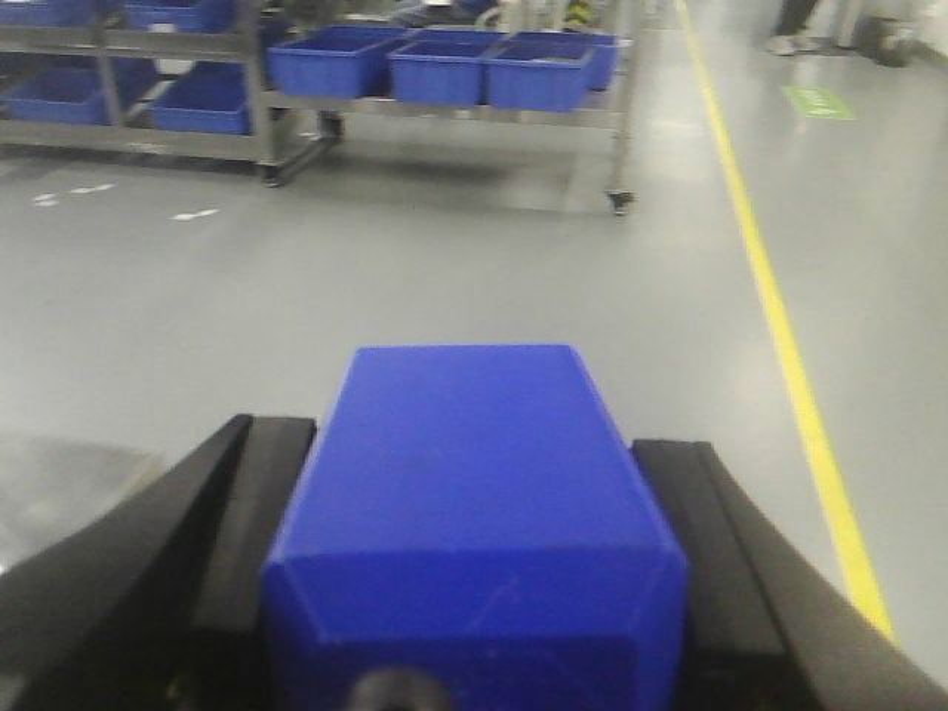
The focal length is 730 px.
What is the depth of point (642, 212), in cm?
265.4
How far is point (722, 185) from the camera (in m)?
2.88
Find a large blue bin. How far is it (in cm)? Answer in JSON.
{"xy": [476, 539], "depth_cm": 7.6}
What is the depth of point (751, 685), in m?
0.07
